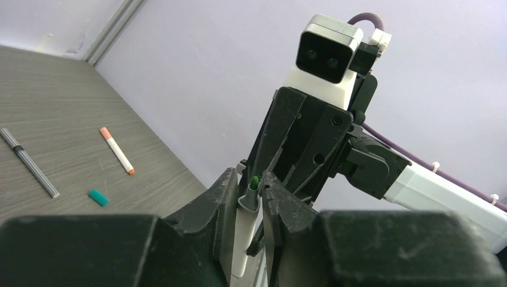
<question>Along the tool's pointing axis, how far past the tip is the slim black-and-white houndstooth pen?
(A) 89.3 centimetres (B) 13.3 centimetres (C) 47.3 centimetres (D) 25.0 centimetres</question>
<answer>B</answer>
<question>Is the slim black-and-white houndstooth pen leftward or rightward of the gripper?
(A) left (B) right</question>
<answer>A</answer>
